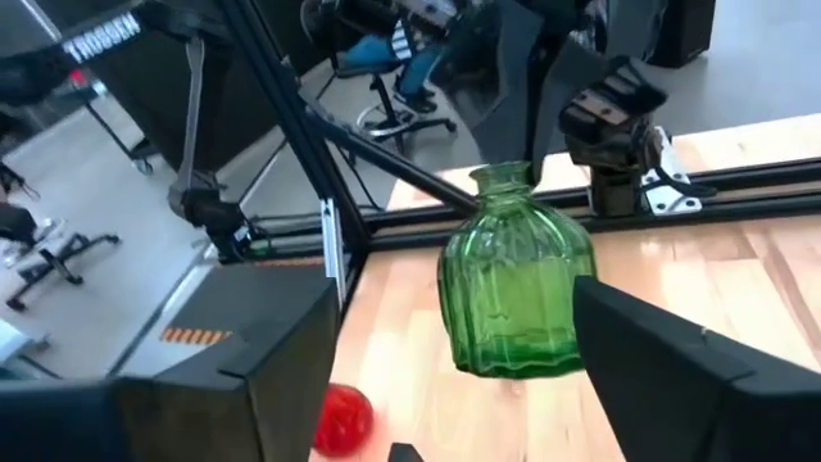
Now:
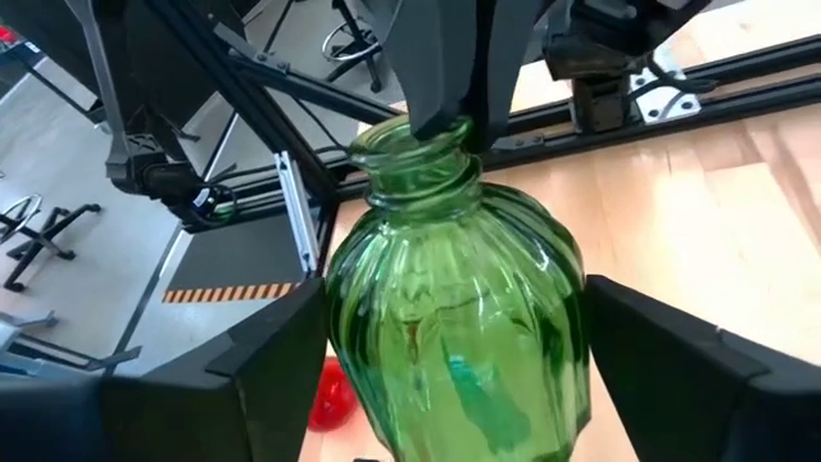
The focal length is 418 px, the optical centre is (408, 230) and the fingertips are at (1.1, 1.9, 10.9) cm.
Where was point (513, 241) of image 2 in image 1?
[550, 227]
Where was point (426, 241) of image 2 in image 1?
[502, 222]
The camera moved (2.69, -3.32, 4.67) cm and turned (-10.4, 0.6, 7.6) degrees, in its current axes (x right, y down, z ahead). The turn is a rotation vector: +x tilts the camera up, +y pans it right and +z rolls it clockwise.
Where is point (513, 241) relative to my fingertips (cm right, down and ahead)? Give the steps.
In image 1: (550, 227)
Lens distortion: small
Without the rotation = (550, 227) rotated by (10.4, -0.6, -7.6) degrees = (541, 132)
Parallax in y = 132 − 241 = -109 px
Pixels from centre = 132 − 230 = -98 px
Depth = (focal length × move down − pixels from centre × move ahead) ÷ parallax = (418 × (-3.32) − (-98) × 4.67) ÷ (-109) = (-1387.76 − (-457.66)) ÷ (-109) = -930.1 ÷ (-109) = 8.5 cm
Right of the camera = (x − centre x) × depth ÷ focal length = (513 − 408) × 8.5 ÷ 418 = 2.1 cm
Down from the camera = (y − centre y) × depth ÷ focal length = (241 − 230) × 8.5 ÷ 418 = 0.2 cm
Offset = (right, down, depth) − fingertips = (2.1, 0.2, 8.5) − (1.1, 1.9, 10.9) = (1.0, -1.7, -2.4) cm
Between the fingers? no
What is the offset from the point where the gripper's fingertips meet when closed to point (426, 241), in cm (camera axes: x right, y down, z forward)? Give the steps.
In image 1: (502, 222)
Lens distortion: small
Without the rotation = (502, 222) rotated by (10.4, -0.6, -7.6) degrees = (492, 133)
Parallax in y = 133 − 241 = -108 px
Pixels from centre = 133 − 230 = -97 px
Depth = (focal length × move down − pixels from centre × move ahead) ÷ parallax = (418 × (-3.32) − (-97) × 4.67) ÷ (-108) = (-1387.76 − (-452.99)) ÷ (-108) = -934.77 ÷ (-108) = 8.7 cm
Right of the camera = (x − centre x) × depth ÷ focal length = (426 − 408) × 8.7 ÷ 418 = 0.4 cm
Down from the camera = (y − centre y) × depth ÷ focal length = (241 − 230) × 8.7 ÷ 418 = 0.2 cm
Offset = (right, down, depth) − fingertips = (0.4, 0.2, 8.7) − (1.1, 1.9, 10.9) = (-0.7, -1.7, -2.2) cm
Between the fingers? no
